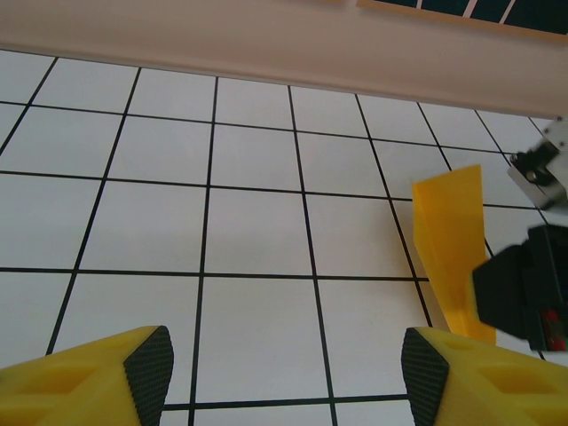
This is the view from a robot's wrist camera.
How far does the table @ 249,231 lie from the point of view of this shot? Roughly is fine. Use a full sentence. Seen from the camera, the table @ 249,231 lies at a depth of 33cm.
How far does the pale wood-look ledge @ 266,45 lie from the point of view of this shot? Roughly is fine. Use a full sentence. Seen from the camera, the pale wood-look ledge @ 266,45 lies at a depth of 48cm.
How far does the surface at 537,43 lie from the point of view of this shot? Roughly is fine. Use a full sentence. Seen from the camera, the surface at 537,43 lies at a depth of 51cm.
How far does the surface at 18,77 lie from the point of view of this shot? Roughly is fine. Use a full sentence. Seen from the camera, the surface at 18,77 lies at a depth of 40cm.
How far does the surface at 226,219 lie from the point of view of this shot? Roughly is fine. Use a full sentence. Seen from the camera, the surface at 226,219 lies at a depth of 34cm.
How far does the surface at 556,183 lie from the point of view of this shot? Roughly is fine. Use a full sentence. Seen from the camera, the surface at 556,183 lies at a depth of 21cm.
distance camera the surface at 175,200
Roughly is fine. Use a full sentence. From the look of it, the surface at 175,200 is 34cm from the camera.
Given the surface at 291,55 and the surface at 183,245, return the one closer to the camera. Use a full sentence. Between the surface at 291,55 and the surface at 183,245, the one that comes first in depth is the surface at 183,245.
